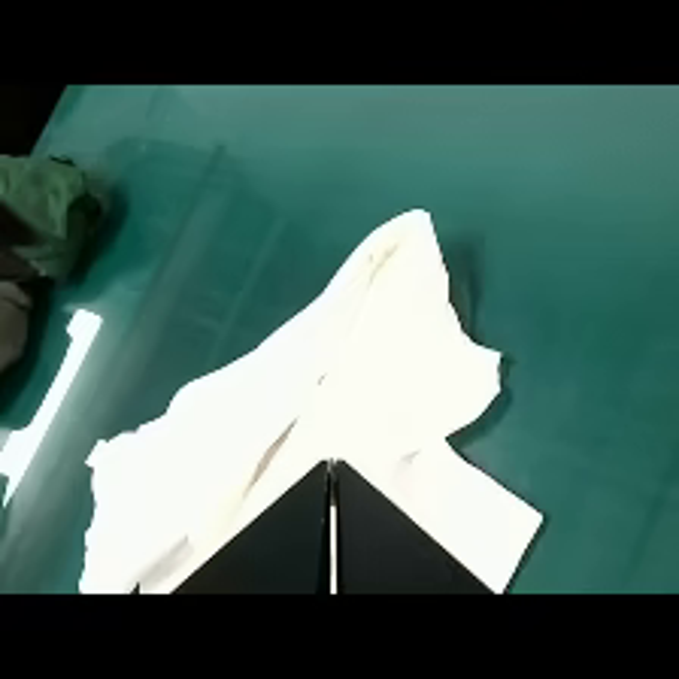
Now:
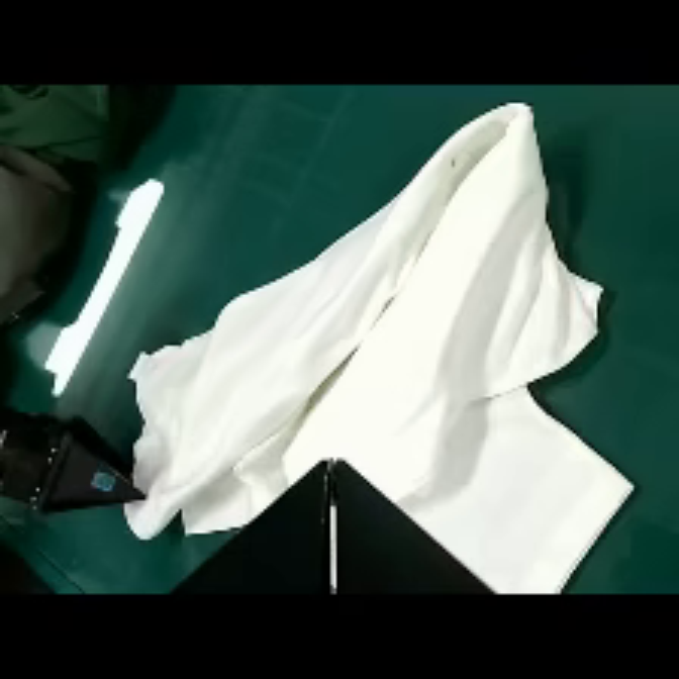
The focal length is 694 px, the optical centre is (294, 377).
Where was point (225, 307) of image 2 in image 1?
[177, 393]
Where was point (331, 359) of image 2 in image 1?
[277, 430]
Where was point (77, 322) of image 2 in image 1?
[30, 425]
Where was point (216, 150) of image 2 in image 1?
[164, 263]
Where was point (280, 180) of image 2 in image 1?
[222, 285]
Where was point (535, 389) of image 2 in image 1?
[452, 441]
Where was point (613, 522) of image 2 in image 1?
[531, 548]
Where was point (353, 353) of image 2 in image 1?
[292, 425]
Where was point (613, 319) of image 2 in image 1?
[514, 382]
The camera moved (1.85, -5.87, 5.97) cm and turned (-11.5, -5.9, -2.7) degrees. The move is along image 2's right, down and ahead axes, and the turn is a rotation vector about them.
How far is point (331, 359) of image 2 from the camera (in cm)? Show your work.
Same point in image 1: (277, 430)
Lens distortion: small
Without the rotation = (277, 430) rotated by (11.5, 5.9, 2.7) degrees = (350, 291)
Parallax in y = 291 - 359 = -68 px
Pixels from centre = 291 - 377 = -86 px
Depth = (focal length · move down - pixels from centre · move ahead) / parallax = (694 · (-5.87) - (-86) · 5.97) / (-68) = (-4073.78 - (-513.42)) / (-68) = -3560.36 / (-68) = 52.4 cm
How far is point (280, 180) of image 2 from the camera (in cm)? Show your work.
Same point in image 1: (222, 285)
Lens distortion: small
Without the rotation = (222, 285) rotated by (11.5, 5.9, 2.7) degrees = (300, 136)
Parallax in y = 136 - 180 = -44 px
Pixels from centre = 136 - 377 = -241 px
Depth = (focal length · move down - pixels from centre · move ahead) / parallax = (694 · (-5.87) - (-241) · 5.97) / (-44) = (-4073.78 - (-1438.77)) / (-44) = -2635.01 / (-44) = 59.9 cm
